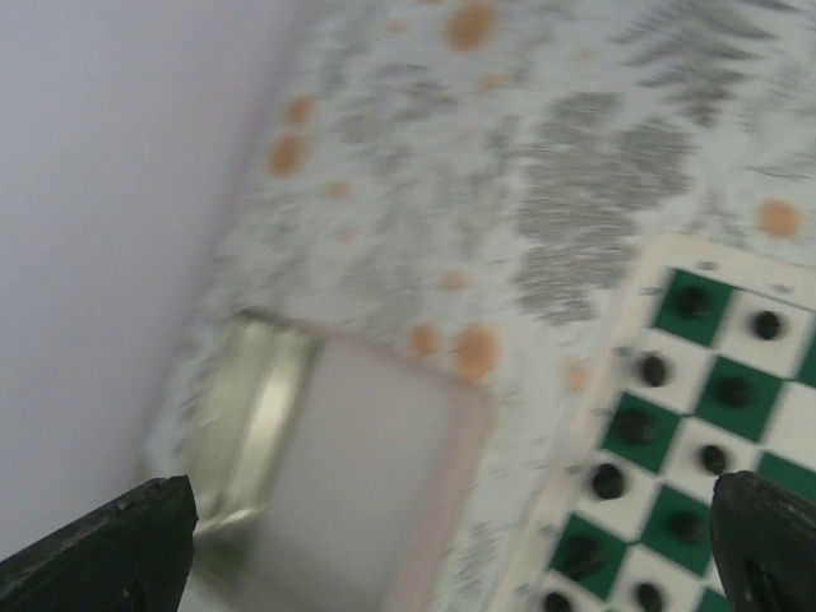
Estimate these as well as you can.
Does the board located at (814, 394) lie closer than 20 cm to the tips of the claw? no
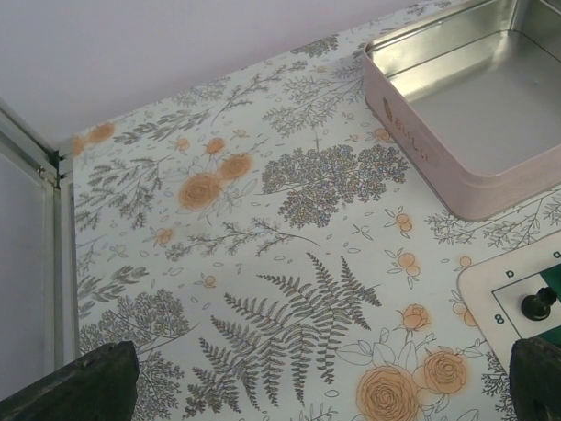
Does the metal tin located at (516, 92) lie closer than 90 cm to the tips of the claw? yes
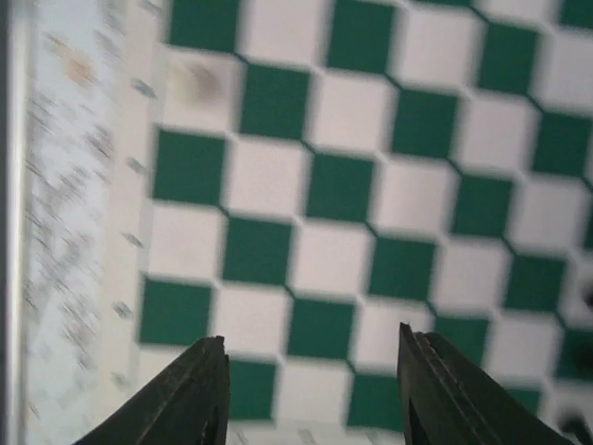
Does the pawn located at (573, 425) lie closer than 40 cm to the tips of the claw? yes
